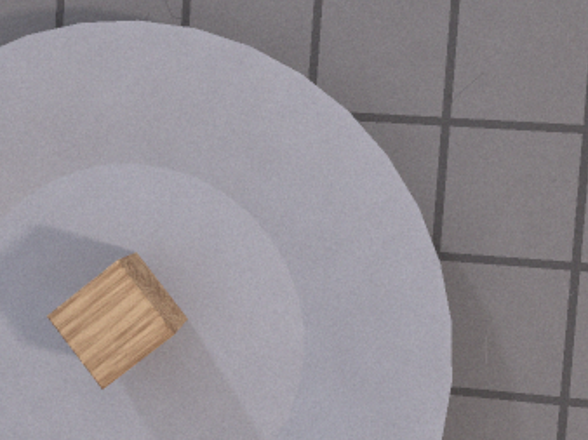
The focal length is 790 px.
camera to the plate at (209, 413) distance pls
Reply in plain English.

The photo places the plate at (209, 413) at a depth of 26.1 cm.

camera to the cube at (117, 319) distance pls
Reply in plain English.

The photo places the cube at (117, 319) at a depth of 23.2 cm.

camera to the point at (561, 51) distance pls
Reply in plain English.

The photo places the point at (561, 51) at a depth of 25.8 cm.

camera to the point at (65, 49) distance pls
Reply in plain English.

The photo places the point at (65, 49) at a depth of 24.3 cm.

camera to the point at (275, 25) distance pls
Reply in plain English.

The photo places the point at (275, 25) at a depth of 25.9 cm.

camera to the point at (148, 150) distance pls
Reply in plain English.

The photo places the point at (148, 150) at a depth of 25.6 cm.

